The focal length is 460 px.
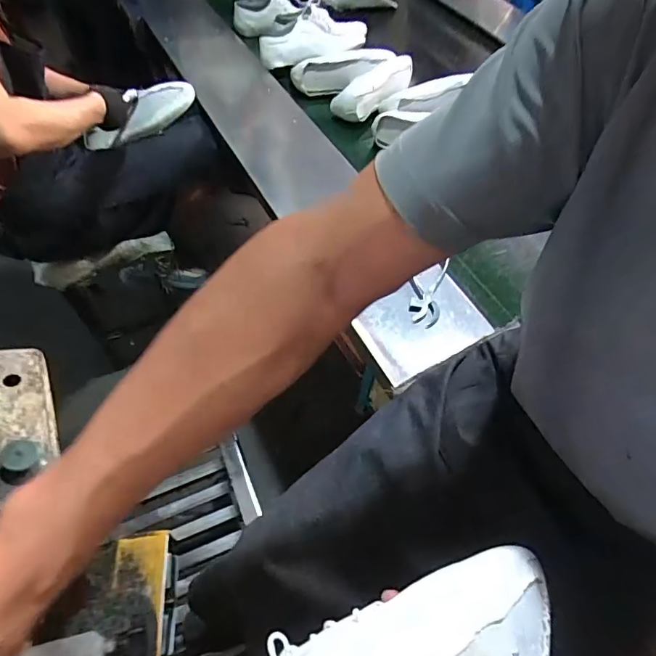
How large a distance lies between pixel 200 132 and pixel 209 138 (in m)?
0.03

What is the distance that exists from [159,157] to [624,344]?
3.526 feet

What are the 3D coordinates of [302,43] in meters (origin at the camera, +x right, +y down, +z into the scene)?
(-0.072, -0.815, 1.308)

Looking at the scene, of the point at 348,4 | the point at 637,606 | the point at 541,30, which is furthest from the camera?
the point at 348,4

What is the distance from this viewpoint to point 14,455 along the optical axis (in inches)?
21.02

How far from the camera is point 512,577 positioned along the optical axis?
1.007 ft

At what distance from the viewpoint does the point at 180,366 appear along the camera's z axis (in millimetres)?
274

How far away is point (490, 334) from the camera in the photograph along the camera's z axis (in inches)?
31.28

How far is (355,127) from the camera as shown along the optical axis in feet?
3.95

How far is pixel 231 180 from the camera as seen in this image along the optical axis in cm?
122.1

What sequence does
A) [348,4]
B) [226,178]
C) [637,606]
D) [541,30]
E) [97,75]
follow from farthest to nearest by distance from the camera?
[348,4] > [97,75] > [226,178] > [637,606] > [541,30]

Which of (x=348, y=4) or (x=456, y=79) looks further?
(x=348, y=4)

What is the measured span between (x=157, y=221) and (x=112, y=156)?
0.683 ft

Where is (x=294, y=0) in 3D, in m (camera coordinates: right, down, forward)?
(-0.111, -1.102, 1.537)

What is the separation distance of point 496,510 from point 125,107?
107.5 cm

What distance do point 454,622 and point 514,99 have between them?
0.965 ft

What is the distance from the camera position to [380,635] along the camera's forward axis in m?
0.27

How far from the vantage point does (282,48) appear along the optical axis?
1311mm

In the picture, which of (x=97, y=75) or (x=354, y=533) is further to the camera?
(x=97, y=75)

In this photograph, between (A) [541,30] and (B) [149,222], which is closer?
(A) [541,30]

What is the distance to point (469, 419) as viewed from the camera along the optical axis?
542 millimetres

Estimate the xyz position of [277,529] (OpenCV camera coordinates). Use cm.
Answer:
(-5.7, 22.8, 51.7)

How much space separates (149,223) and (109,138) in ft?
0.73
